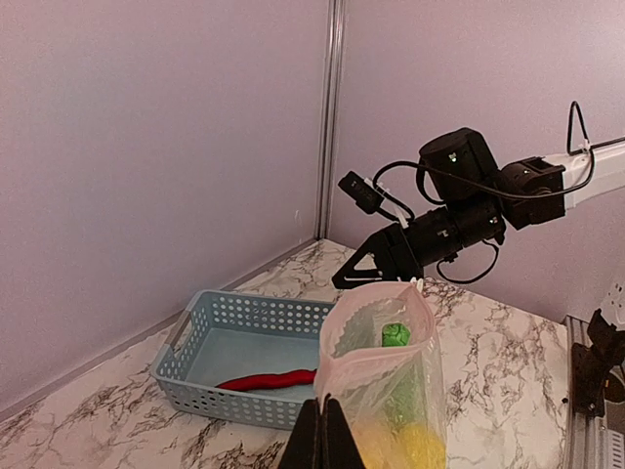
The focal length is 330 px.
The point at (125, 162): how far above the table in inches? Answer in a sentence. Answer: Measured up from the table, the point at (125, 162) is at 12.1 inches.
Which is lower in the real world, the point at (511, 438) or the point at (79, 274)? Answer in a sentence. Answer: Of the point at (511, 438) and the point at (79, 274), the point at (511, 438) is lower.
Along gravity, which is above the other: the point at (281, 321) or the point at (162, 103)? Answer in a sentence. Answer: Of the point at (281, 321) and the point at (162, 103), the point at (162, 103) is higher.
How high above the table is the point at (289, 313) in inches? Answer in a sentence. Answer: The point at (289, 313) is 2.2 inches above the table.
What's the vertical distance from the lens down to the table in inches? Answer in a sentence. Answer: The lens's height over the table is 16.1 inches.
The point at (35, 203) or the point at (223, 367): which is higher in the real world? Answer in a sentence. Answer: Of the point at (35, 203) and the point at (223, 367), the point at (35, 203) is higher.
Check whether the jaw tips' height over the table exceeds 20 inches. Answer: No.
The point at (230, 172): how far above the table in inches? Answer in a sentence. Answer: Relative to the table, the height of the point at (230, 172) is 9.6 inches.
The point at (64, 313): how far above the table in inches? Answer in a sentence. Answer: Measured up from the table, the point at (64, 313) is at 3.8 inches.
